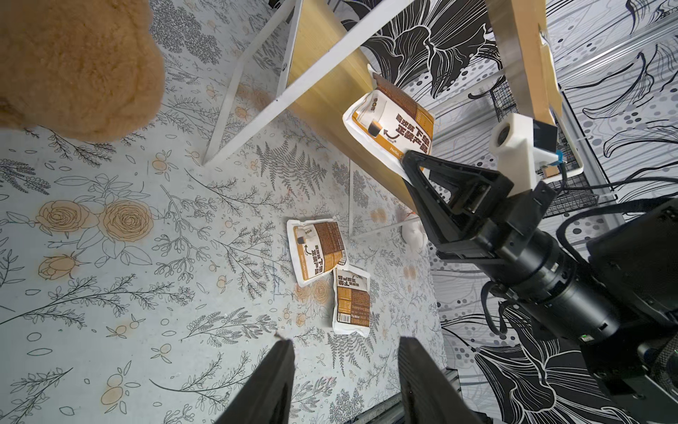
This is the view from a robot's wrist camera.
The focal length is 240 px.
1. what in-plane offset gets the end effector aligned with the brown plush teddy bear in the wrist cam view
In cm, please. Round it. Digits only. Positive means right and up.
[-18, 10]
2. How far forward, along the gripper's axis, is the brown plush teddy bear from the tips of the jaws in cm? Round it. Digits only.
13
